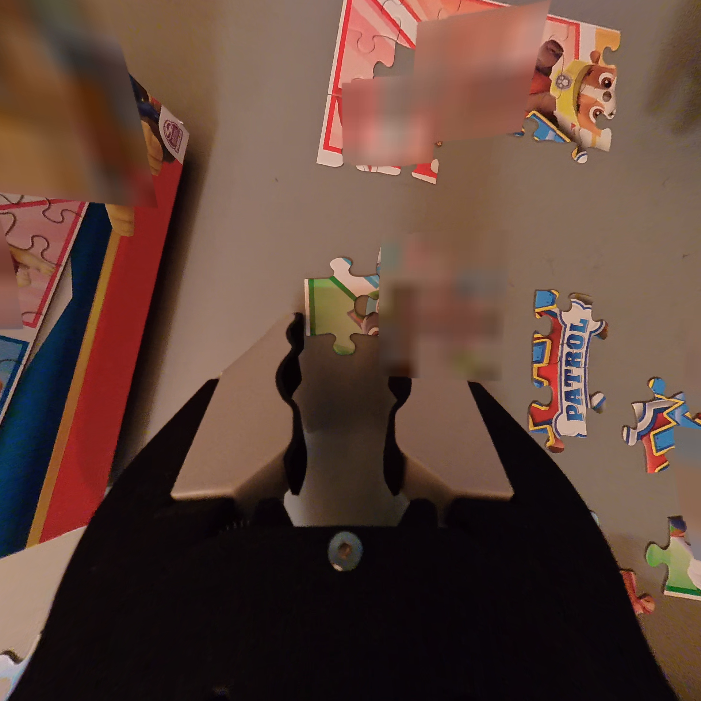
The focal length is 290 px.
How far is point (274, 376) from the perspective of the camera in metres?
0.095

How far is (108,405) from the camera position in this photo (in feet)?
0.399

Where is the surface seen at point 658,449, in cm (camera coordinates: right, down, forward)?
(16.9, 5.5, 16.2)

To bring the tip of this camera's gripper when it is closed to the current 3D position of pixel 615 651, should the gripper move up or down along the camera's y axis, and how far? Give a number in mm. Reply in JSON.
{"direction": "down", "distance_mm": 58}

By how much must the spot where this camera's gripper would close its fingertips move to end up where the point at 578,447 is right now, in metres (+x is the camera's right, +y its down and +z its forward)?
(0.124, 0.067, 0.006)

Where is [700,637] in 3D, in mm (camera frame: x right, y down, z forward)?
(186, 152, 156)

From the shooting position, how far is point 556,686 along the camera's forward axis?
1.48 inches

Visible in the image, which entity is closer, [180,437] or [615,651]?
[615,651]

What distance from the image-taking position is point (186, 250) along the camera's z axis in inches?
5.94

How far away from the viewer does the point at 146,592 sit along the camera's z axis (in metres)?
0.045

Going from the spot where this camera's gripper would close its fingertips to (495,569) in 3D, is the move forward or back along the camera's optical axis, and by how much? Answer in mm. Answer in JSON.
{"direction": "back", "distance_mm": 105}

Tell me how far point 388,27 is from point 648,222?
0.187 metres

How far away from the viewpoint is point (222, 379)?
0.310ft

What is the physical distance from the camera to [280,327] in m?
0.122

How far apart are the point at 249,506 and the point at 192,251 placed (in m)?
0.135

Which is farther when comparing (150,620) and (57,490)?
(57,490)

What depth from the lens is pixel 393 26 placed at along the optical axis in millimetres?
167

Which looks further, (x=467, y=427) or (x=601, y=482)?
(x=601, y=482)

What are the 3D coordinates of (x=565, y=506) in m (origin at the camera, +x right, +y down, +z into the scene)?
(0.045, 0.032, 0.061)

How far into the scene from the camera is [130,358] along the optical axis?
12.8cm

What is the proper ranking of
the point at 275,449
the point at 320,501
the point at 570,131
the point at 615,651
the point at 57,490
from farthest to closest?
1. the point at 570,131
2. the point at 320,501
3. the point at 57,490
4. the point at 275,449
5. the point at 615,651

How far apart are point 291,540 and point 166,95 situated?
21.6 centimetres

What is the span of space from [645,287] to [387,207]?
0.155m

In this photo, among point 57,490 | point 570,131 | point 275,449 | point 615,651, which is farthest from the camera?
point 570,131

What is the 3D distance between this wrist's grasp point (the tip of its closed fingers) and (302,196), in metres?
0.072

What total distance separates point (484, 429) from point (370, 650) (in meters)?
0.054

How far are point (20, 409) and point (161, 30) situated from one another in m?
0.199
